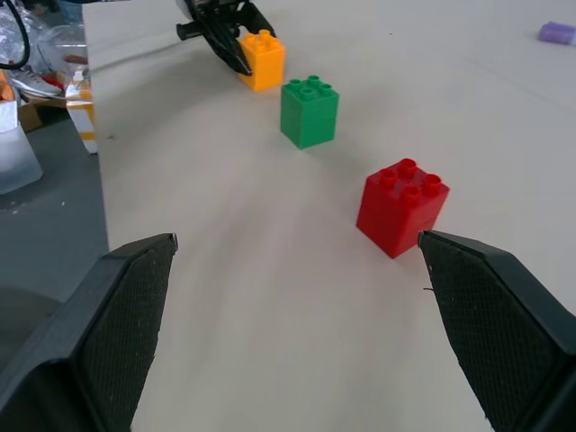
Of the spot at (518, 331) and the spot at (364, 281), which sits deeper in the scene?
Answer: The spot at (364, 281)
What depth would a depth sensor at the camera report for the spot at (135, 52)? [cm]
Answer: 40.4 cm
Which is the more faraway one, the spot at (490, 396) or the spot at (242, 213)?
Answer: The spot at (242, 213)
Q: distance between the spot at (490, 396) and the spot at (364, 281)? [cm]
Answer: 11.9 cm
